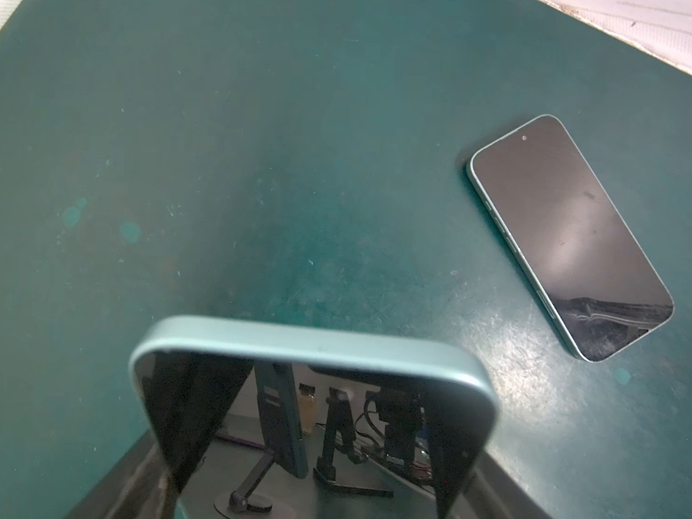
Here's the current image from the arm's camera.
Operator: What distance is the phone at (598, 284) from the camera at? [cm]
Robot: 20.6 centimetres.
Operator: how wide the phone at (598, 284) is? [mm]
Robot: 77 millimetres.
